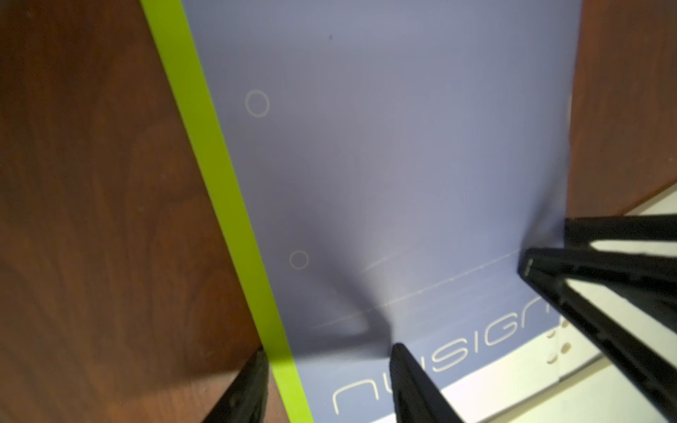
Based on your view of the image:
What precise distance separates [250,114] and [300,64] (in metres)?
0.020

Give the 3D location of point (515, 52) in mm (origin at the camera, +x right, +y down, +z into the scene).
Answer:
(65, -55, 85)

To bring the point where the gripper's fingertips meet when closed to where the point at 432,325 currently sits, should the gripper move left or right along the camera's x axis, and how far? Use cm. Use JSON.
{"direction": "right", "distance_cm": 4.6}

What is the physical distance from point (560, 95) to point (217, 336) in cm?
16.4

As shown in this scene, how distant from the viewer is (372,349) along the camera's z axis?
0.109m

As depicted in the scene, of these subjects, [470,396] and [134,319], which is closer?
[134,319]

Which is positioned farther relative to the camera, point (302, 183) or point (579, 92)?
point (579, 92)

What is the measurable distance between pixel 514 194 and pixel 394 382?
3.40 inches

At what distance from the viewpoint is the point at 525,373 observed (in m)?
0.145

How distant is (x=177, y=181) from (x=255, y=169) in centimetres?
2.4

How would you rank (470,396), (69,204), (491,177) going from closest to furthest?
(69,204) → (491,177) → (470,396)

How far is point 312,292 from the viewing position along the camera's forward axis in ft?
0.307

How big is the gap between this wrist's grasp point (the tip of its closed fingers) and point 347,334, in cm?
0.9

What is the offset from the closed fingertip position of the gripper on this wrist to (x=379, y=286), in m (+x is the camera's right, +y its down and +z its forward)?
(0.019, -0.023, 0.003)

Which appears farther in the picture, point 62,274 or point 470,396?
point 470,396

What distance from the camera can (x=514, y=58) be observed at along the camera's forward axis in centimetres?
8.5

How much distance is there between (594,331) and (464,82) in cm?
10.4

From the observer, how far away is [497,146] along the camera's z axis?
0.091 m

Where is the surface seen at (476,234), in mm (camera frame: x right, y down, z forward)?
(60, 8, 100)

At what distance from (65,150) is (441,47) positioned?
116 millimetres

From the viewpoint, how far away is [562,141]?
0.103 meters

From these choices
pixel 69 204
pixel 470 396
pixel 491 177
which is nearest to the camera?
pixel 69 204

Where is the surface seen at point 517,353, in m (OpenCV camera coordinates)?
(0.107, 0.076, 0.138)

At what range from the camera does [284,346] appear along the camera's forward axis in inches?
3.81

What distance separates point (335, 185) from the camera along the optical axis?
0.081 m

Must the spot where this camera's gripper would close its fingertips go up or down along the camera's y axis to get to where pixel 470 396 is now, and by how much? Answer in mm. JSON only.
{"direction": "down", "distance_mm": 47}

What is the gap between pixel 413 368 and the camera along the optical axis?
0.248 feet
